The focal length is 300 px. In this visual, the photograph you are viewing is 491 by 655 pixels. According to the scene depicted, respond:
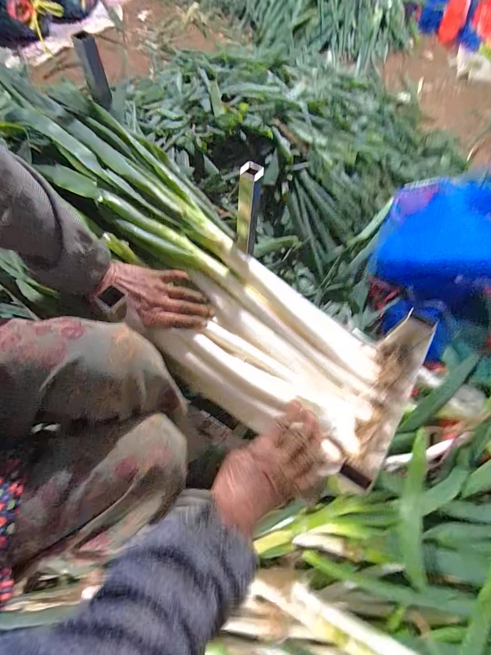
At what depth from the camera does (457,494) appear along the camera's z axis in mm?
520

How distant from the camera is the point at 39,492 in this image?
0.908 feet

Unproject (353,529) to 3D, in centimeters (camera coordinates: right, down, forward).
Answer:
(19.1, 35.8, 51.0)

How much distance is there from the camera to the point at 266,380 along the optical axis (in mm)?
437

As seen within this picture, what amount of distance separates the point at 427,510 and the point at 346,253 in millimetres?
626

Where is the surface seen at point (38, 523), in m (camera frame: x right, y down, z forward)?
(-0.187, 0.178, 0.268)

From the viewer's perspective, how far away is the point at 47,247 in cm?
35.2

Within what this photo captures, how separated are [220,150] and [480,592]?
113.1 cm

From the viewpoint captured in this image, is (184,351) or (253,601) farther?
(253,601)

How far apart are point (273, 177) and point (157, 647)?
927mm

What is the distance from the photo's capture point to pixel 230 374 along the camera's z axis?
0.431m

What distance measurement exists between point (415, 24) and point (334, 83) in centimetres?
101.3

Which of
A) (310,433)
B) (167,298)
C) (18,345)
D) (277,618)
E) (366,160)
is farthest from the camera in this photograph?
(366,160)

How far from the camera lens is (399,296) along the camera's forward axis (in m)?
0.781

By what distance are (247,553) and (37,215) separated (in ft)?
1.317

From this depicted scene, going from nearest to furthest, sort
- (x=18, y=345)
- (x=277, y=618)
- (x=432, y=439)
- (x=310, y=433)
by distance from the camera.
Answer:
1. (x=18, y=345)
2. (x=310, y=433)
3. (x=277, y=618)
4. (x=432, y=439)

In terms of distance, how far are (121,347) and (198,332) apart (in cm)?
14.7

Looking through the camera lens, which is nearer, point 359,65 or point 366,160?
point 366,160

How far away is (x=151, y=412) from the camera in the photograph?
34.0 centimetres

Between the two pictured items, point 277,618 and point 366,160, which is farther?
point 366,160

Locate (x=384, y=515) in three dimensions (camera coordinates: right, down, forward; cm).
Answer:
(24.6, 33.3, 51.0)

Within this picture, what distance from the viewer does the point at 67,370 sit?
290 mm

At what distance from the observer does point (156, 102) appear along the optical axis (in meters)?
0.988
